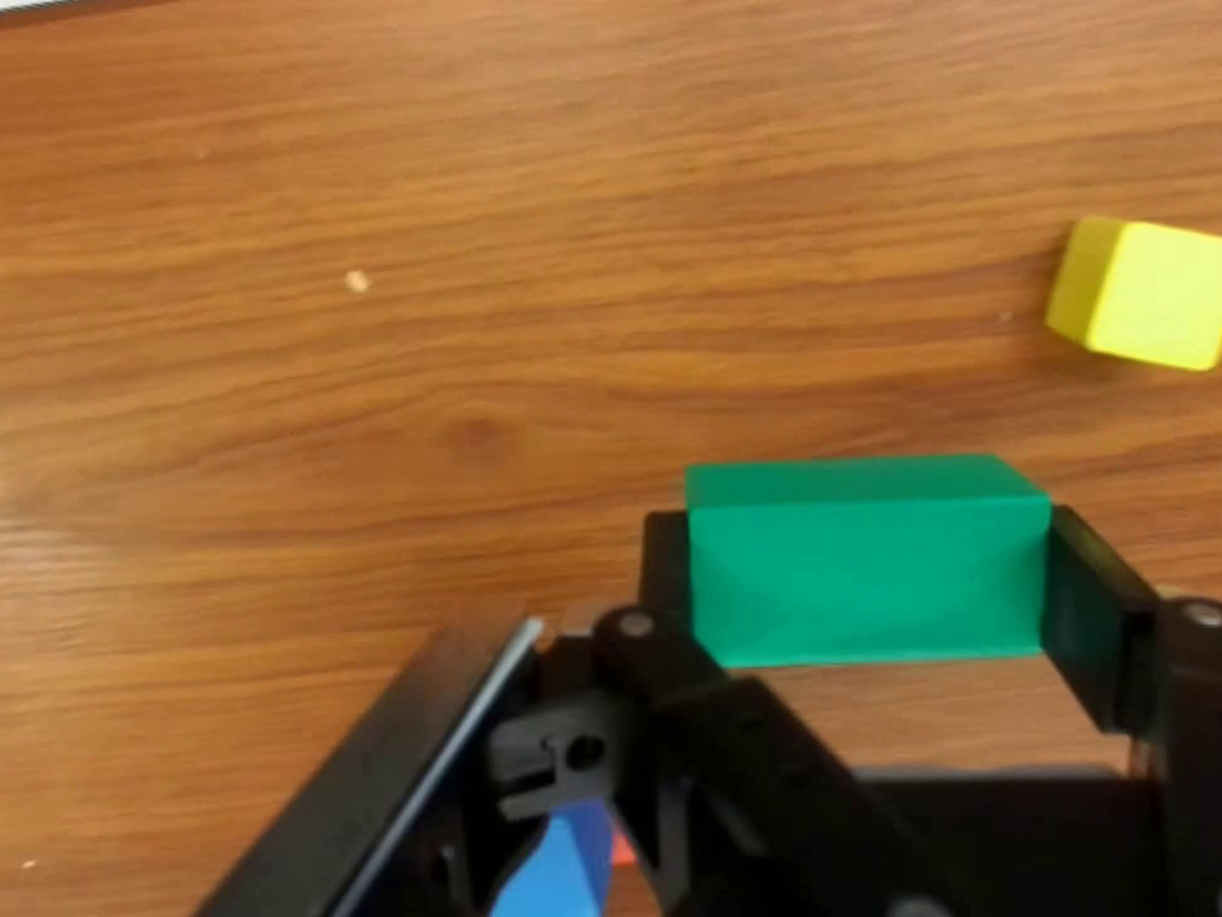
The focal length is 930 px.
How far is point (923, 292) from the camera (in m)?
0.240
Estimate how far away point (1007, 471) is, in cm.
16.9
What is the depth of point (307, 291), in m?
0.248
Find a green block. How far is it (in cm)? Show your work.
Pixel: (868, 587)
Opposite edges: (867, 459), (875, 661)
Span in pixels = √((875 − 867)² + (661 − 459)²) = 202 px
True span ≈ 3.7 cm
Distance from the camera = focal length × true span ÷ span in pixels = 930 × 3.7 ÷ 202 = 17.0 cm
